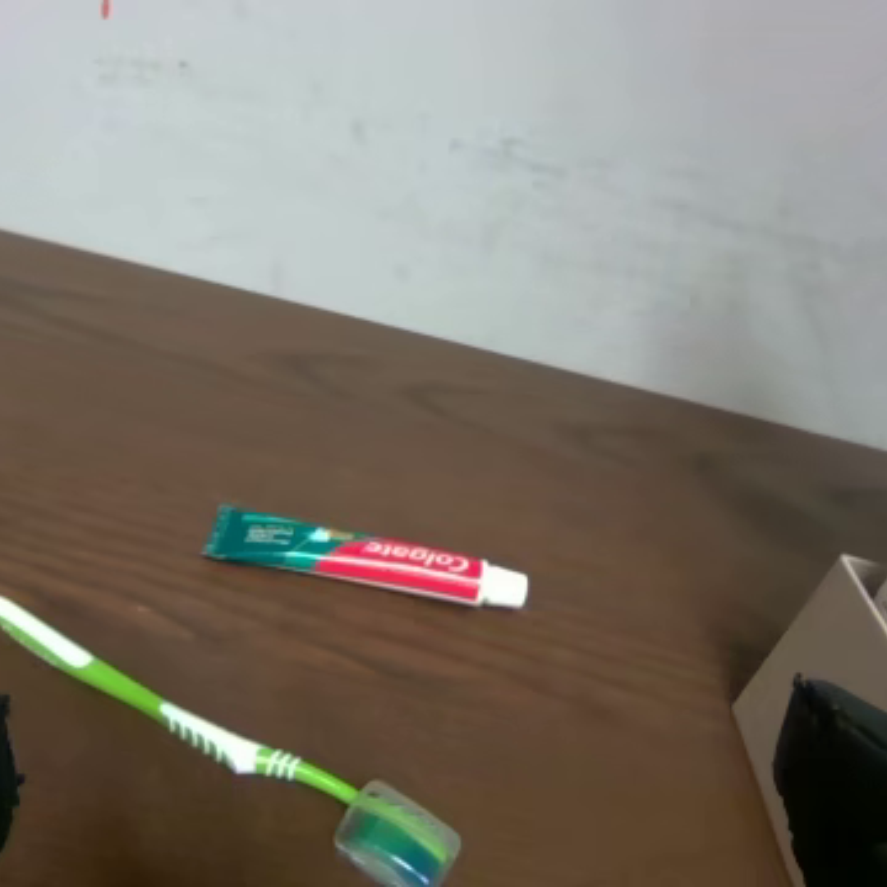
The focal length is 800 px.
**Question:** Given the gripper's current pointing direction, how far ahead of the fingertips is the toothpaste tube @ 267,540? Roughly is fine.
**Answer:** Still 23 centimeters.

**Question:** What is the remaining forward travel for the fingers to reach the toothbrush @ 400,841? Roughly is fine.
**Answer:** 10 centimeters from the fingertips.

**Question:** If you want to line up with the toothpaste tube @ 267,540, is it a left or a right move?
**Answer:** I'm going with left.

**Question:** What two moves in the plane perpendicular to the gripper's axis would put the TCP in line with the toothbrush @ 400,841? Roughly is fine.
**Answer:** Move 1 centimeter right and 15 centimeters down.

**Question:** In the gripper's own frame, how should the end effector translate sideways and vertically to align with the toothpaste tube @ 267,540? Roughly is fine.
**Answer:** Go 5 centimeters left and 13 centimeters down.

